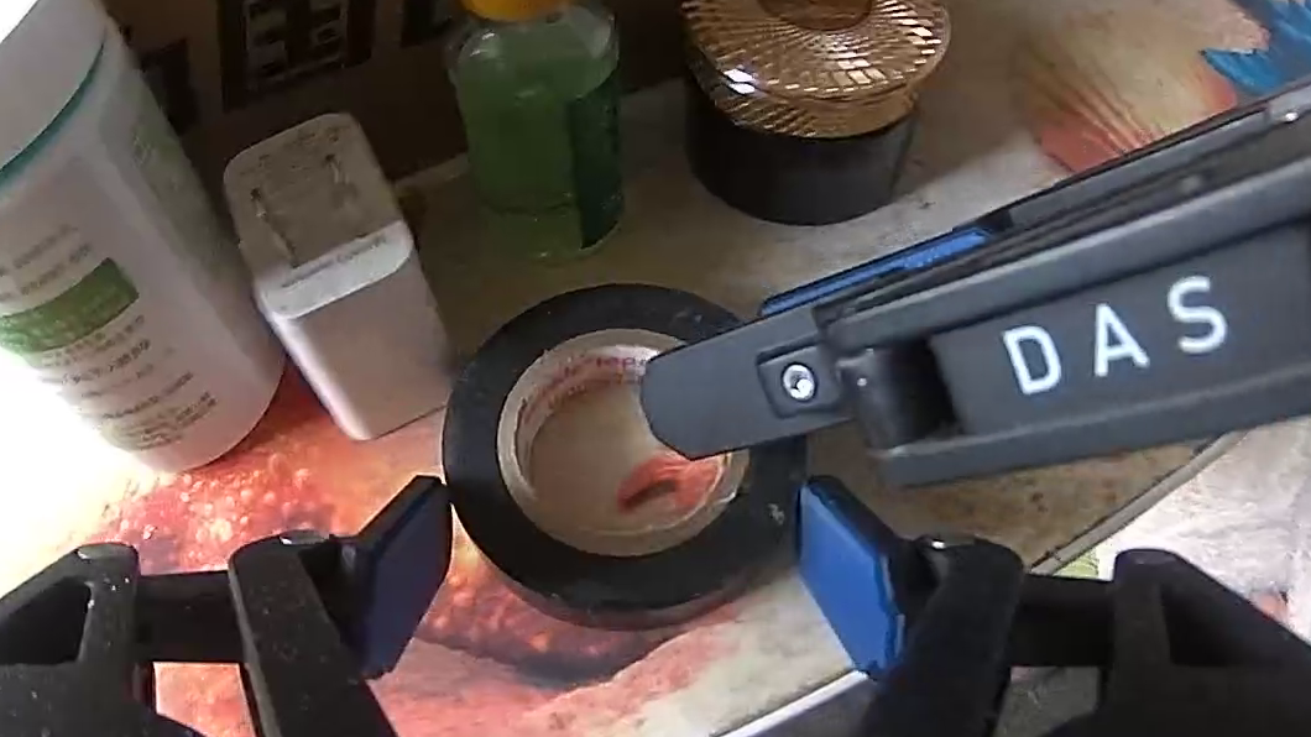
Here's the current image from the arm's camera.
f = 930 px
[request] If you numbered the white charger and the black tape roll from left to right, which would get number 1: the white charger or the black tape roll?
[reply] the white charger
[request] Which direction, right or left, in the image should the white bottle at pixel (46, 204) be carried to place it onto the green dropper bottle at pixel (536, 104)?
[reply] right
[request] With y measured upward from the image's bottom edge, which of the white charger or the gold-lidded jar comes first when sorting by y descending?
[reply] the gold-lidded jar
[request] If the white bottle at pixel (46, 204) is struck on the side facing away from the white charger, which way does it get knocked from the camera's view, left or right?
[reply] right
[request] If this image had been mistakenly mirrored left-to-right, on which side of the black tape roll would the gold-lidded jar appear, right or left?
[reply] left
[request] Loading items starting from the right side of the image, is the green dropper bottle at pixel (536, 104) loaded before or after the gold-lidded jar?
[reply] after
